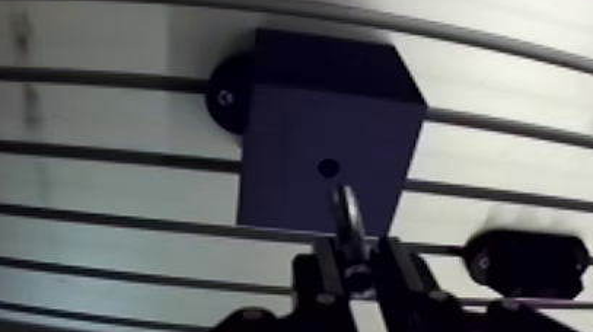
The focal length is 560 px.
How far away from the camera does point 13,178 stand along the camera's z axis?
323 millimetres

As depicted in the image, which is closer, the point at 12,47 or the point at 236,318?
the point at 236,318

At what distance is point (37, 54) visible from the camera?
0.280 meters

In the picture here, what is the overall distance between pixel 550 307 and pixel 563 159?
0.497 feet

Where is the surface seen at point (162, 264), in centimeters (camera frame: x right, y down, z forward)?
(-9.1, 6.7, 36.9)

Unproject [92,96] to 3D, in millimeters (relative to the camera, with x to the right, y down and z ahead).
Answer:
(-113, -40, 297)

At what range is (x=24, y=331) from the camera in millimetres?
400

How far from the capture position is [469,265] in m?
0.371

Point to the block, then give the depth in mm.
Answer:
(321, 115), 234 mm

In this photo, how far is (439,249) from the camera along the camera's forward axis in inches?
14.91

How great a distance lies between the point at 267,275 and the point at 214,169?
0.301 ft

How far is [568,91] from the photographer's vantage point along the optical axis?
0.309 m

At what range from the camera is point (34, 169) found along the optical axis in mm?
322

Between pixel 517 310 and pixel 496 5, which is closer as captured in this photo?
pixel 517 310

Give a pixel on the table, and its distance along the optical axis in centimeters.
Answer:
[51,123], 30.4 centimeters

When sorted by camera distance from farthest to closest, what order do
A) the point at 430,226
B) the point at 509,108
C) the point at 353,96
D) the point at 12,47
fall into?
1. the point at 430,226
2. the point at 509,108
3. the point at 12,47
4. the point at 353,96

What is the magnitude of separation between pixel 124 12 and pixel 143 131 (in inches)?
2.85

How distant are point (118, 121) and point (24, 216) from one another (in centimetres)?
10.5

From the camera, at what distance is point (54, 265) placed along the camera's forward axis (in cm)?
37.1
